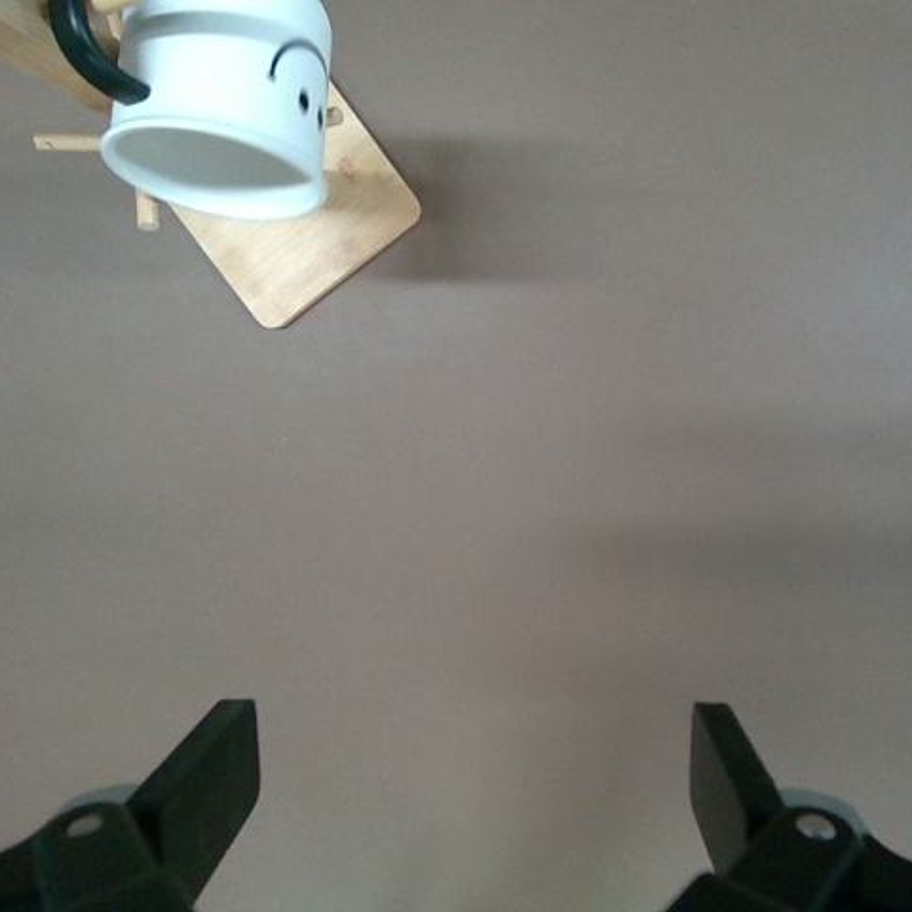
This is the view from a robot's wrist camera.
Input: State whether the cup at <221, 114> appears left or right of the gripper. Return JSON.
Output: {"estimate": "left"}
Input: Is the cup at <221, 114> beyond where the jaws end up after a 8 centimeters advance along their pointing direction? Return JSON.
Output: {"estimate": true}
Input: Vertical misalignment, gripper frame, to the cup at <221, 114>: how much and which way (cm)? A rough figure will do. Return JSON. Count down as positive.
Output: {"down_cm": -19}
